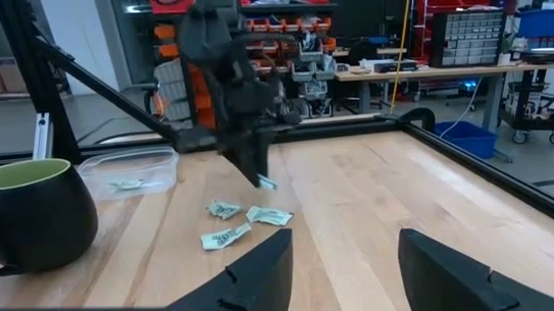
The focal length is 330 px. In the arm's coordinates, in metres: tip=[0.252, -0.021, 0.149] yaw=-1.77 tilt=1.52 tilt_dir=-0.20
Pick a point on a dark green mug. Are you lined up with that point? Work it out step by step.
Dark green mug: at (40, 208)
Going straight down, the gripper lands: below the image
Error right in the image ≈ -0.285 m
Error up in the image ≈ 0.193 m
Image right, in the arm's axes = (cos(yaw), sin(yaw)) = (cos(-1.77), sin(-1.77)) = (-0.198, -0.980)
Image up, in the arm's axes = (-sin(yaw), cos(yaw)) = (0.980, -0.198)
Move = error right × image right + error up × image up = -0.285 × (-0.198, -0.980) + 0.193 × (0.980, -0.198) = (0.246, 0.241) m
Target = tip + move = (0.252, -0.021) + (0.246, 0.241) = (0.498, 0.220) m
Distance to move = √(0.246² + 0.241²) = 0.344 m
Lined up (within 0.02 m)? 0.344 ≥ 0.02, so no
